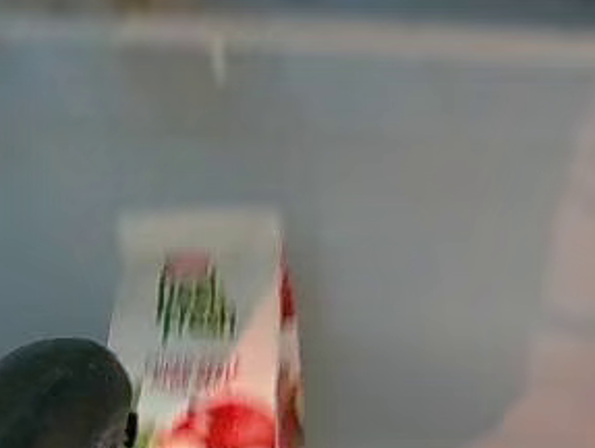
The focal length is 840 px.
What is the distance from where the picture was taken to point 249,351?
0.314 m

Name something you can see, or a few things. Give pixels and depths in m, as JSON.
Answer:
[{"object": "juice carton", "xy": [206, 364], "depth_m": 0.315}]

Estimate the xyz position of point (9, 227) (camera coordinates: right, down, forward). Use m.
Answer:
(-0.133, 0.002, 0.395)

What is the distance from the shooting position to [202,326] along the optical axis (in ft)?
1.045

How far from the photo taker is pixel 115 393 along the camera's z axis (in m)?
0.096

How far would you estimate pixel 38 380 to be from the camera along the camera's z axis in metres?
0.083

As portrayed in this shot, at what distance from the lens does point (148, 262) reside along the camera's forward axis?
0.330 meters

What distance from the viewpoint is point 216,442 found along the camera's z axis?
0.312 metres

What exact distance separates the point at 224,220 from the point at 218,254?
0.013 m

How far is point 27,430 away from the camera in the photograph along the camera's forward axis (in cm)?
7.5

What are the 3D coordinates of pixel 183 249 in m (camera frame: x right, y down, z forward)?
(-0.044, 0.011, 0.327)

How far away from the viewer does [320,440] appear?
372 mm
